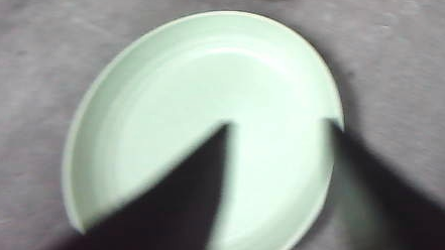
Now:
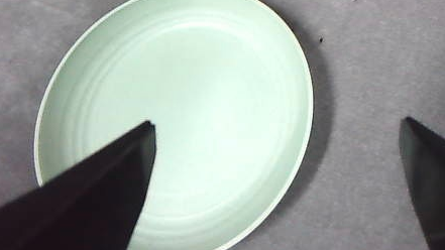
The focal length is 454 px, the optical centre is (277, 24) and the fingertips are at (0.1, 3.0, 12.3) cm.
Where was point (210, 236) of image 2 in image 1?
out of view
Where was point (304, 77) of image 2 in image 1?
[333, 109]
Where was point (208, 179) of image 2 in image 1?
[231, 206]
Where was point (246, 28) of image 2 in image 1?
[279, 57]
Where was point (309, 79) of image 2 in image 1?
[338, 111]
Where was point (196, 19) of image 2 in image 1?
[230, 45]
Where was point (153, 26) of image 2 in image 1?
[189, 50]
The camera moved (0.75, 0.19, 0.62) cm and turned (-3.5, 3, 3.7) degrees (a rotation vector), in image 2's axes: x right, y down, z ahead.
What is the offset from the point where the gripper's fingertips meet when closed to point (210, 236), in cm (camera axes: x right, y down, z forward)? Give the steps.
Same point in image 1: out of view, so can't triangulate
Estimated depth ≈ 28.8 cm
Right of the camera = (x - centre x) × depth / focal length = (210 - 277) × 28.8 / 454 = -4.3 cm
Down from the camera = (y - centre y) × depth / focal length = (236 - 24) × 28.8 / 454 = 13.4 cm
Offset = (right, down, depth) - fingertips = (-4.3, 13.4, 28.8) - (0.1, 3.0, 12.3) = (-4.4, 10.4, 16.5) cm
Between the fingers? no
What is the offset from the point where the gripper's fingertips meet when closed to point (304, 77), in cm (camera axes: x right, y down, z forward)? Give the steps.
Same point in image 1: (333, 109)
Lens distortion: small
Corrected for the turn = (333, 109) rotated by (3.5, -3, -3.7) degrees = (313, 77)
Shift in x = 313 - 304 = 9 px, too small to triangulate
Estimated depth ≈ 31.4 cm
Right of the camera = (x - centre x) × depth / focal length = (304 - 277) × 31.4 / 454 = 1.9 cm
Down from the camera = (y - centre y) × depth / focal length = (77 - 24) × 31.4 / 454 = 3.7 cm
Offset = (right, down, depth) - fingertips = (1.9, 3.7, 31.4) - (0.1, 3.0, 12.3) = (1.8, 0.7, 19.1) cm
Between the fingers? no
